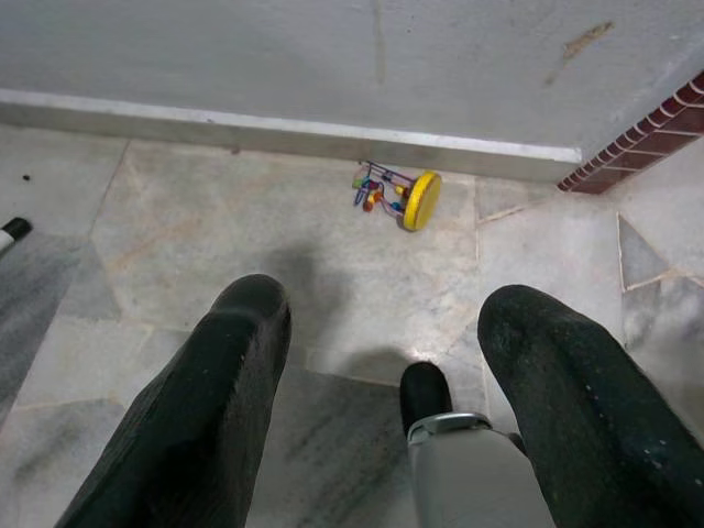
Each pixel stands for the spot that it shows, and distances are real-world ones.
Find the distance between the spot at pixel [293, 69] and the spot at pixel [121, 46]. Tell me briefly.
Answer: Approximately 19.1 centimetres.
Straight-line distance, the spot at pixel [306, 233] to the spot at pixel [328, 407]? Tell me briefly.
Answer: Best guess: 25.7 centimetres.
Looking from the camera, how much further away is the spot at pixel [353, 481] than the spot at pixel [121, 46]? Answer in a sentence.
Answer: It's 13.2 centimetres farther away.
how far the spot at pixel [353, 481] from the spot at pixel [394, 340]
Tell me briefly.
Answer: Around 20.3 centimetres, point to point.
